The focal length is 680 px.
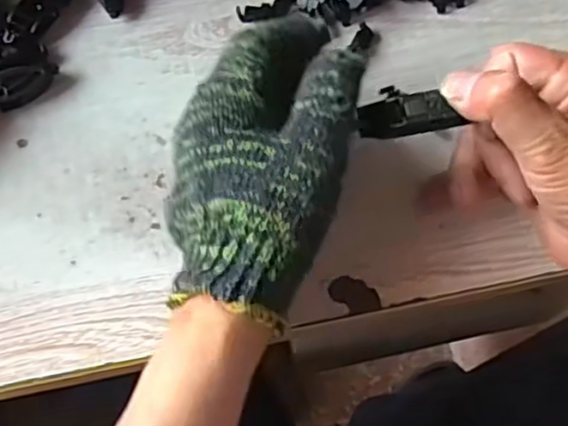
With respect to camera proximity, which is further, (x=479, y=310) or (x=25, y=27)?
(x=479, y=310)

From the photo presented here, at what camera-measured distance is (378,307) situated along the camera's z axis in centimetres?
37.2

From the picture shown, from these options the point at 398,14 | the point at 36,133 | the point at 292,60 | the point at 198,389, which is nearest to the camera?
the point at 198,389

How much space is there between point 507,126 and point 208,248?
143 millimetres

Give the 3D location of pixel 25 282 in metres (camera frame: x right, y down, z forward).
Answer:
(-0.141, 0.038, 0.364)

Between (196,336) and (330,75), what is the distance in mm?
133

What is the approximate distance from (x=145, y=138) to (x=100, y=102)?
38mm

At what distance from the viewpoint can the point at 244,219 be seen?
0.955ft

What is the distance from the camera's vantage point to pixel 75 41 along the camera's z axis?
0.421m

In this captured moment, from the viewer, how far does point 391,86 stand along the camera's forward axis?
0.416 meters

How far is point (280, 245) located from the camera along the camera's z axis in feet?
0.958

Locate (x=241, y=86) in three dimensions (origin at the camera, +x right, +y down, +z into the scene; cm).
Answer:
(-2.0, -5.9, 31.1)

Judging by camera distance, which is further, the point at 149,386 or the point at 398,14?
the point at 398,14

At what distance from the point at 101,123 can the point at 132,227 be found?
0.230 feet

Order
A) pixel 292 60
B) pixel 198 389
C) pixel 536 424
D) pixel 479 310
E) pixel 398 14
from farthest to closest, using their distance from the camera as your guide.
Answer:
pixel 536 424, pixel 479 310, pixel 398 14, pixel 292 60, pixel 198 389

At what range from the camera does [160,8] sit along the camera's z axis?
0.435m

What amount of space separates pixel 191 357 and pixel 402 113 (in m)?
0.153

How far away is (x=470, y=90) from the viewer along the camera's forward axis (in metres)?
0.316

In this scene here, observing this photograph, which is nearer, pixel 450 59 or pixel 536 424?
pixel 450 59

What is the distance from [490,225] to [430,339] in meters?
0.266

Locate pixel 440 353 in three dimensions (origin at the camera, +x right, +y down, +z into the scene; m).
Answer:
(0.243, 0.220, 1.124)

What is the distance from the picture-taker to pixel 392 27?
438 millimetres

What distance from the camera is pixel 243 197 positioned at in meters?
0.292
